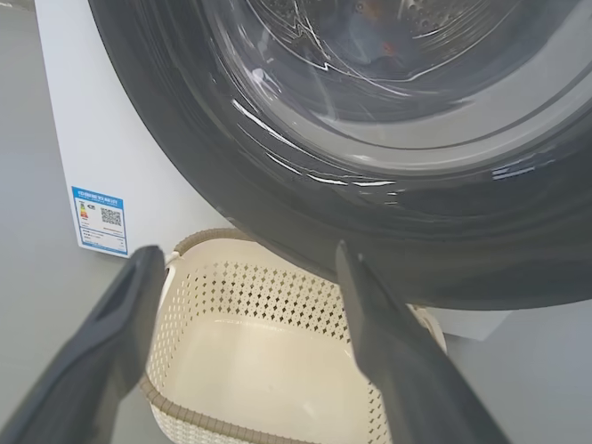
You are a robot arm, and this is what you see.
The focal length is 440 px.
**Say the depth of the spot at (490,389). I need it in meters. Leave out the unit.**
0.604

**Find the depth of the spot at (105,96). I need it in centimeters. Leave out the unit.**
40.2

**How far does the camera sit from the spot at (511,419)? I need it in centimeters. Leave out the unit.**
57.6

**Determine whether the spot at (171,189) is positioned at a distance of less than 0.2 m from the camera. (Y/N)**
N

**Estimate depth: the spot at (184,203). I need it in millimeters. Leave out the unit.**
487

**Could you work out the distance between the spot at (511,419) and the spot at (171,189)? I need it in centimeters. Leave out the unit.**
49.9

